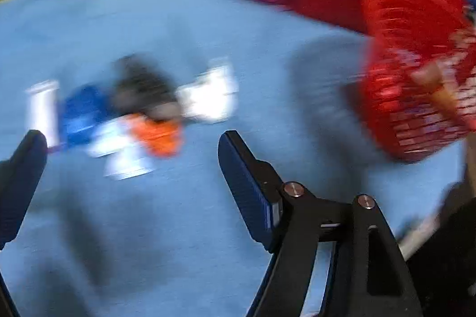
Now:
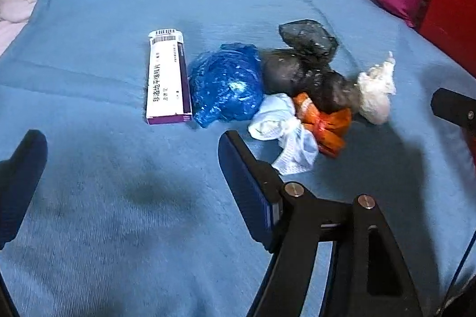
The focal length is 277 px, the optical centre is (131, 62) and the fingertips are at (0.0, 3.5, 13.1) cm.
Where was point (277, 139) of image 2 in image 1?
[109, 154]
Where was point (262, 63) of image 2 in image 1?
[103, 96]
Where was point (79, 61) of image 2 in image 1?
out of view
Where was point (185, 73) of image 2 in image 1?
[55, 114]
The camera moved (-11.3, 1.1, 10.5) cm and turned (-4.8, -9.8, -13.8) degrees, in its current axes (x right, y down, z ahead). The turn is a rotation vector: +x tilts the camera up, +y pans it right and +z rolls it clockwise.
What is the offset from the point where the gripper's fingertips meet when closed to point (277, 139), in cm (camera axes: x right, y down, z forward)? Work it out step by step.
Match in image 1: (109, 154)
Lens distortion: too large to triangulate
Depth by eye ≈ 22.9 cm
Right of the camera ≈ 13.9 cm
Down from the camera ≈ 7.4 cm
From the fingertips = (right, down, depth) - fingertips = (13.9, 7.4, 22.9) - (0.0, 3.5, 13.1) = (13.9, 3.9, 9.8) cm
Would closing now pinch that exact spot? no
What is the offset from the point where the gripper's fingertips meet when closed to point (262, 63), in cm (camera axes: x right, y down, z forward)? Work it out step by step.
Match in image 1: (103, 96)
Lens distortion: too large to triangulate
Depth by eye ≈ 26.6 cm
Right of the camera ≈ 13.8 cm
Down from the camera ≈ 0.2 cm
From the fingertips = (right, down, depth) - fingertips = (13.8, 0.2, 26.6) - (0.0, 3.5, 13.1) = (13.8, -3.3, 13.5) cm
Would closing now pinch that exact spot? no
